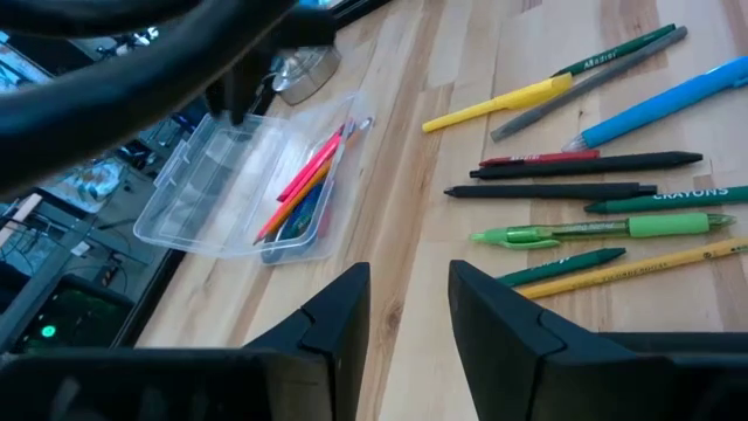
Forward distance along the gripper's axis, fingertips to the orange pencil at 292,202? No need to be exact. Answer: Around 31 cm.
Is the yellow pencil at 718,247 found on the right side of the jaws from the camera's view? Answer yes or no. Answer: Yes.
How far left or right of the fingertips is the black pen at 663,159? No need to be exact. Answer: Right by 16 cm.
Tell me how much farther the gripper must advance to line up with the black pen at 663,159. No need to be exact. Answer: Around 13 cm.
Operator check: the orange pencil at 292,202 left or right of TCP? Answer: Left.
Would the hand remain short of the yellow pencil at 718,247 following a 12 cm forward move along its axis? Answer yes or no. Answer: No.
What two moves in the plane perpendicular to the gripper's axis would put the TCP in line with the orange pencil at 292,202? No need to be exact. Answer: Left by 11 cm; down by 8 cm.
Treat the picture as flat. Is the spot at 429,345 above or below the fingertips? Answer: Below.
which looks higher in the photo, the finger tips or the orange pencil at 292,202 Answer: The orange pencil at 292,202.
